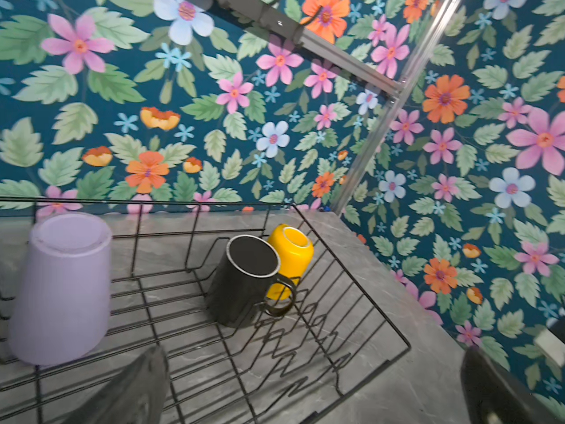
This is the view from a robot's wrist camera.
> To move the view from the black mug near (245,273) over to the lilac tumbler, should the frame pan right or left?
left
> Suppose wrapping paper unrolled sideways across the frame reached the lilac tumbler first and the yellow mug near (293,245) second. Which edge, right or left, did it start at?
left
